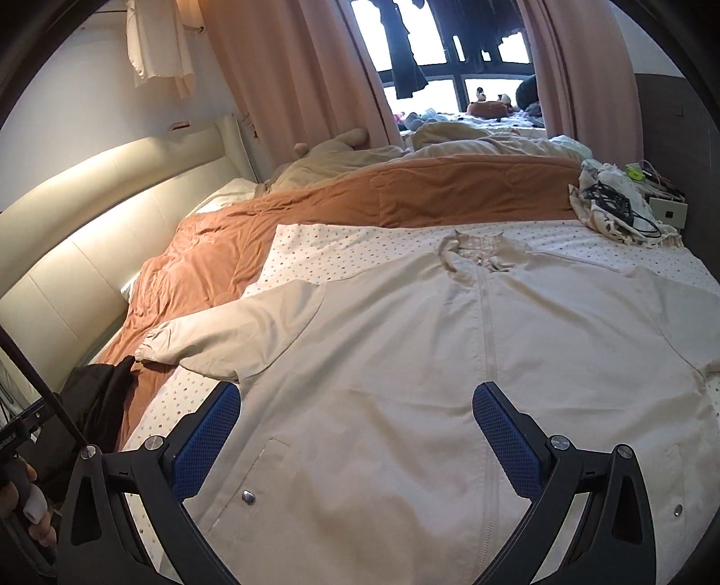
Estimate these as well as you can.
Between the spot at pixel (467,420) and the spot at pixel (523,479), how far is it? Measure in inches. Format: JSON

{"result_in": 8.2}

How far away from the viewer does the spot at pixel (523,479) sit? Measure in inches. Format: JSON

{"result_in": 2.5}

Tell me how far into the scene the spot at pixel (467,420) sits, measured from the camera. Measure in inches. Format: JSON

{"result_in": 9.9}

